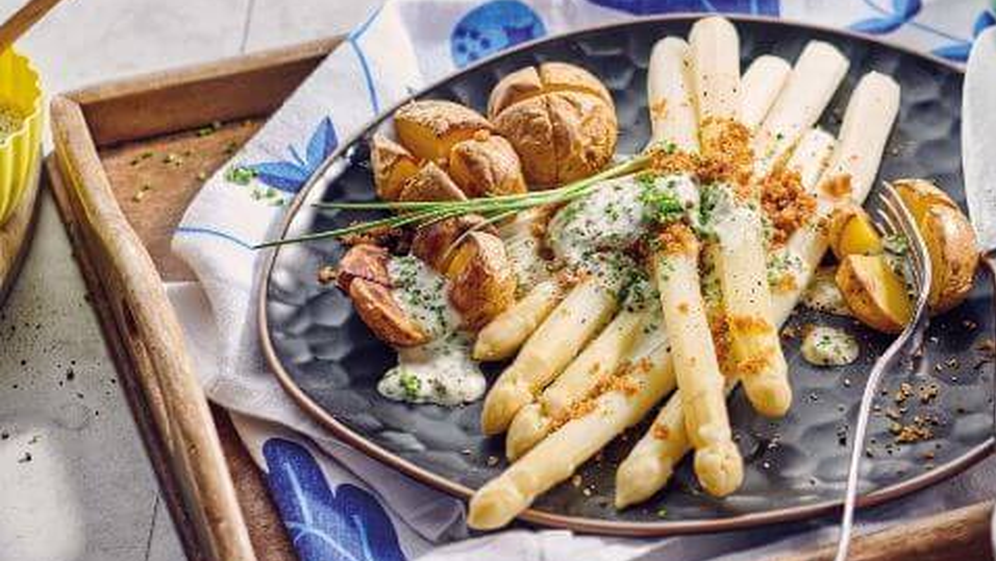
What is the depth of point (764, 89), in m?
1.11
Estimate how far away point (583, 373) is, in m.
0.97
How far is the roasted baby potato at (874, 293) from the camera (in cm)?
99.9
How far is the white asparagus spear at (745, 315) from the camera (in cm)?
98.9
